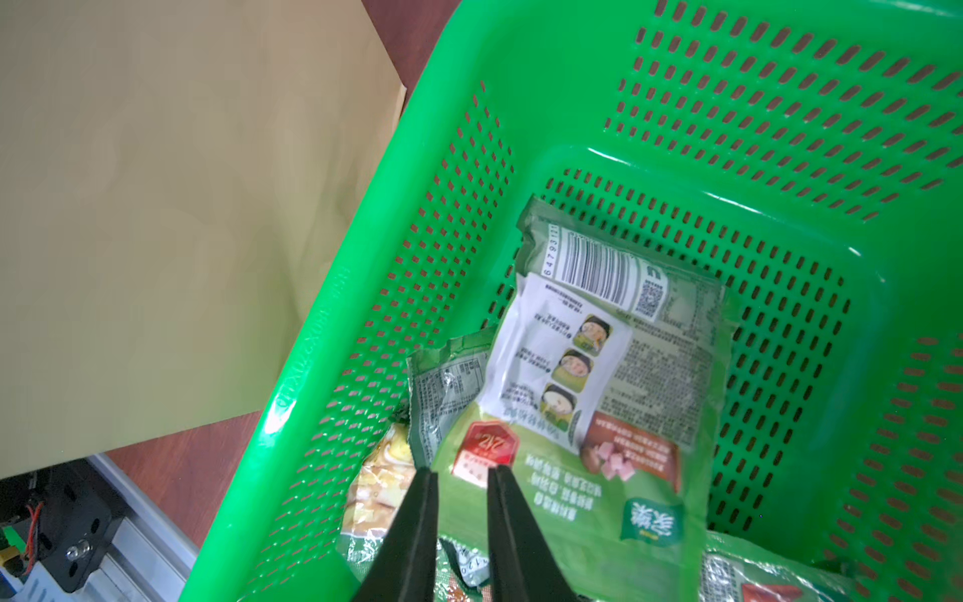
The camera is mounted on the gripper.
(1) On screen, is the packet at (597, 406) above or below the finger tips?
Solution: above
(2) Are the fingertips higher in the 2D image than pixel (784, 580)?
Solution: yes
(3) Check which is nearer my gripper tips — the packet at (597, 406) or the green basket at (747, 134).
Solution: the packet
